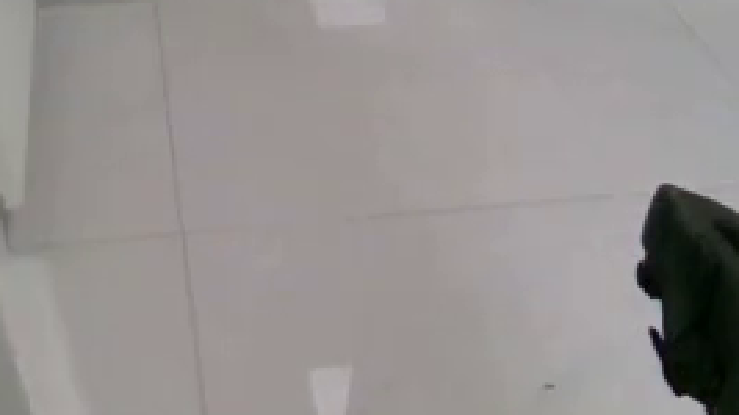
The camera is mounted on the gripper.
Q1. The spot at pixel column 29, row 308 closer than the spot at pixel column 535, row 203? True or false?
A1. True.

Q2. For this image, determine the depth of the spot at pixel column 662, row 56.
A2. 128.1 centimetres.

Q3. Estimate the distance between the camera and the spot at pixel column 585, row 134.
A3. 115.1 centimetres.

Q4. Camera distance of the spot at pixel column 582, row 236?
A4. 102.4 centimetres.

Q5. Checking: how far is the spot at pixel column 629, row 125 from my camera right now?
A5. 117.0 centimetres.

